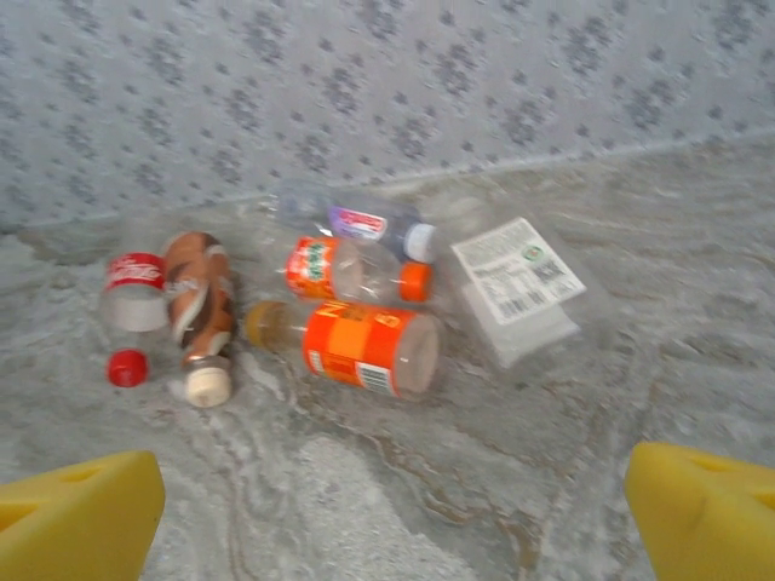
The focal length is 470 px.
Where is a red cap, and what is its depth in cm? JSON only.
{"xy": [127, 363], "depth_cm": 37.6}
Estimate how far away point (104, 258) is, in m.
0.571
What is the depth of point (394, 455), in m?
0.312
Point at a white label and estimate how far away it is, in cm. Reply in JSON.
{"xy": [521, 277], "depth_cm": 31.9}
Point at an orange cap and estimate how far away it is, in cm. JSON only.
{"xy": [415, 279], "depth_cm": 36.0}
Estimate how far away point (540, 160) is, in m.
0.501
